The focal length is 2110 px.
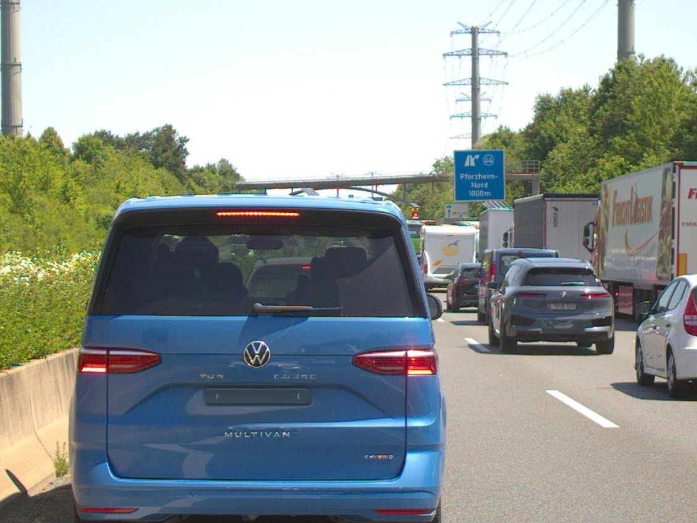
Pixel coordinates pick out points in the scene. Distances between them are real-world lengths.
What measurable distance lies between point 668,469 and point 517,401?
7871 millimetres

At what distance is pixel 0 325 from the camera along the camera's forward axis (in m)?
13.8

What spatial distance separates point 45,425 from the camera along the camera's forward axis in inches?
576

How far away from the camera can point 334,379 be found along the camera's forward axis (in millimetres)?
10075

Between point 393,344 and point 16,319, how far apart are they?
4.85 m

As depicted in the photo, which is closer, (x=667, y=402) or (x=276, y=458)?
(x=276, y=458)

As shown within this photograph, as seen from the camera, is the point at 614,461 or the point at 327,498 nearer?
the point at 327,498

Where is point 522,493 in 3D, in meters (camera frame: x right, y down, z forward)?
(1.18, 1.57, 14.35)

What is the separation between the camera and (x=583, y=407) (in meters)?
23.2

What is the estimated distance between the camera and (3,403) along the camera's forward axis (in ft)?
43.1

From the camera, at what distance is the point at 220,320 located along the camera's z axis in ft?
33.1

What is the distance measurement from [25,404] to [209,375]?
4239 millimetres

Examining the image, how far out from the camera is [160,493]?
10.00 m

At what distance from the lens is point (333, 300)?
1021 cm

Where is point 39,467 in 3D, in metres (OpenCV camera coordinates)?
(-2.03, 1.34, 13.80)

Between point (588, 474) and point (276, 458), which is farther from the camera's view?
point (588, 474)

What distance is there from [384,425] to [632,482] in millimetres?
5497

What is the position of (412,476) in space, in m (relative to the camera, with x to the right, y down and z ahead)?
(0.31, 1.03, 10.14)

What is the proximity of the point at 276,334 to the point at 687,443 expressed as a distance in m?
9.20

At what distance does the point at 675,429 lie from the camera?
20.2m

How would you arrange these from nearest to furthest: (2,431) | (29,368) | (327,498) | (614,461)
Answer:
(327,498) → (2,431) → (29,368) → (614,461)

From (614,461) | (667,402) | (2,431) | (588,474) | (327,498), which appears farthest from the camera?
(667,402)

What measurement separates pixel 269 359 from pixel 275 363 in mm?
269
